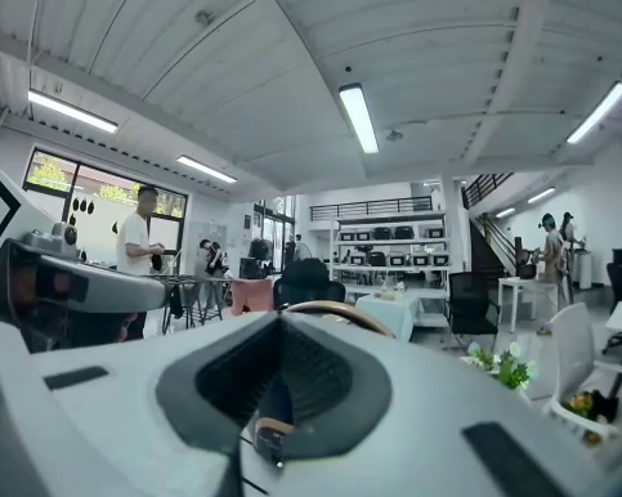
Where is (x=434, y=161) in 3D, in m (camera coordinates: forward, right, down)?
(3.071, 2.293, -1.486)

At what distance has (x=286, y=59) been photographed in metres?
1.21

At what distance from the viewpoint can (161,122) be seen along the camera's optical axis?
1632 mm

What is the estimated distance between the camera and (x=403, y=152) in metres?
2.84

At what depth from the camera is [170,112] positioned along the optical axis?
5.395 feet

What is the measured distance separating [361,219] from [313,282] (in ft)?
7.80

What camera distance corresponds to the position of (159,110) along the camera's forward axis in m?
1.54

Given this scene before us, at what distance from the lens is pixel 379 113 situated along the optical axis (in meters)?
1.98

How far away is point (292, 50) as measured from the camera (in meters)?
1.12

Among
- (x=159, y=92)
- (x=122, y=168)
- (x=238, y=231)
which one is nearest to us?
(x=159, y=92)

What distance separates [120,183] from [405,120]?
16.007ft

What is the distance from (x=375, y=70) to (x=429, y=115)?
1.04m

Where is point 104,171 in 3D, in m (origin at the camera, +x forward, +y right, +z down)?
(2.197, -3.722, -1.265)

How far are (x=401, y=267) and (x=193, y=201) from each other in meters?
4.39

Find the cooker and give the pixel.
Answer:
(327, 312)

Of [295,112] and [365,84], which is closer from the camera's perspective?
[365,84]

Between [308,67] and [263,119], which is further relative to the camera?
[263,119]

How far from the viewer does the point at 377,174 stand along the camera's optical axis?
3.53 m
